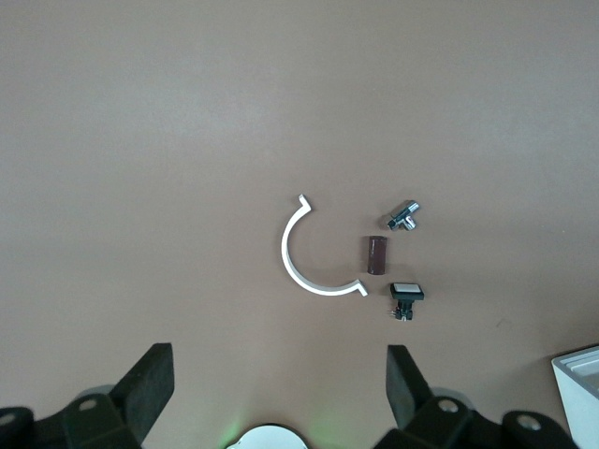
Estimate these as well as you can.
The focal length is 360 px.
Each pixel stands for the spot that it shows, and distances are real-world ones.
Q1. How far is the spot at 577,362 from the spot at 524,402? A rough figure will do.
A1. 12 cm

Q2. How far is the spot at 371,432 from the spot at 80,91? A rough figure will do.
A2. 80 cm

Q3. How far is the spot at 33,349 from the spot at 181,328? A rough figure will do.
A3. 30 cm

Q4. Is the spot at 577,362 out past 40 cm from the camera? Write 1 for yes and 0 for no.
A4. 1

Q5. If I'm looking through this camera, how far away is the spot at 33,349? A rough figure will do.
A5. 69 cm

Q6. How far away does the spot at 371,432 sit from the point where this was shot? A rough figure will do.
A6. 69 cm

